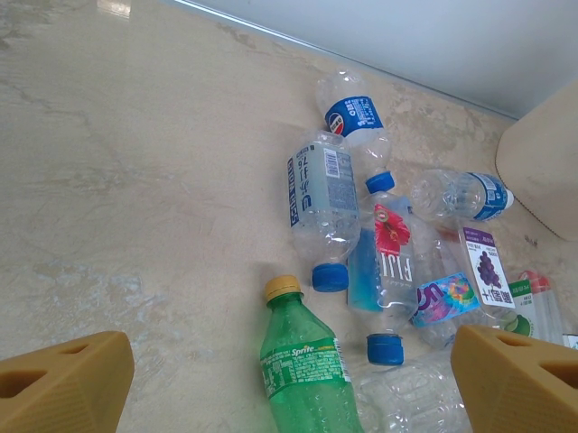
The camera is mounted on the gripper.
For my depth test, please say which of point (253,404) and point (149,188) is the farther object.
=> Point (149,188) lies farther out.
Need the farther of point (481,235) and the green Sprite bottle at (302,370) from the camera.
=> It would be point (481,235).
